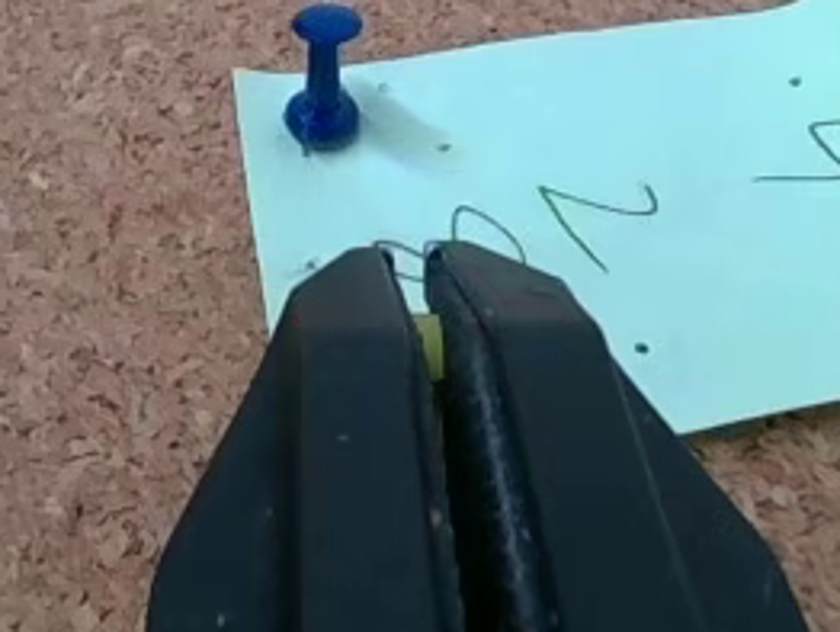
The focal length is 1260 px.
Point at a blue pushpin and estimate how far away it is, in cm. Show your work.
Location: (322, 72)
Edge pixels: (319, 152), (324, 5)
Size in pixels = √((324 − 319)² + (152 − 5)²) = 147 px
Actual size ≈ 1.5 cm
Depth = focal length × actual size ÷ size in pixels = 1260 × 1.5 ÷ 147 = 12.9 cm
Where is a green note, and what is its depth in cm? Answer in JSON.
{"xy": [687, 222], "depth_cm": 11.7}
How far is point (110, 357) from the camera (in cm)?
11.1
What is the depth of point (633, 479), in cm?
7.0
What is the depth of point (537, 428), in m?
0.073
